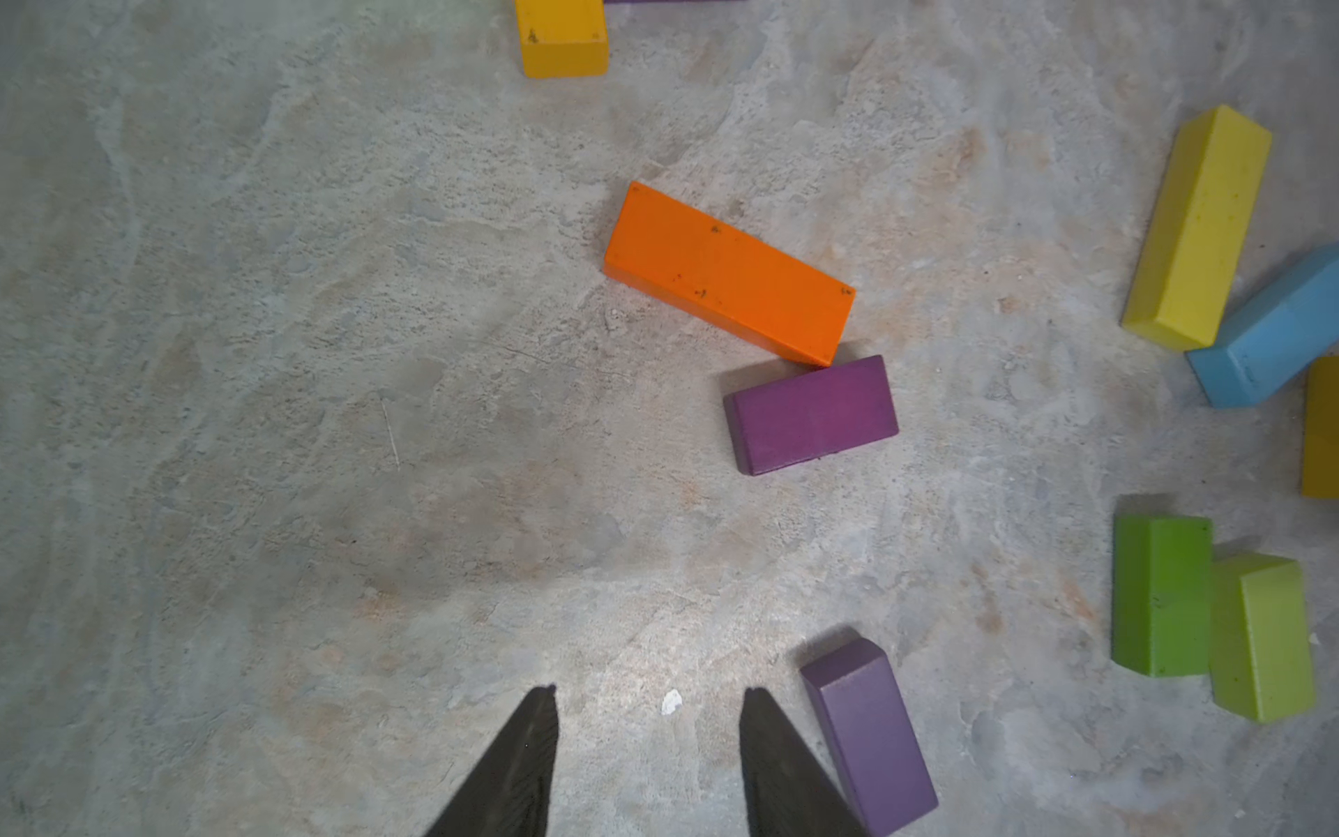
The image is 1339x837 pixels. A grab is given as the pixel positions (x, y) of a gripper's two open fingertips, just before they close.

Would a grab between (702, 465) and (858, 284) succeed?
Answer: Yes

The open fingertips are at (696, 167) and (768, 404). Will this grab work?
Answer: No

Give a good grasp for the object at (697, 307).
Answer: [[753, 490], [771, 232]]

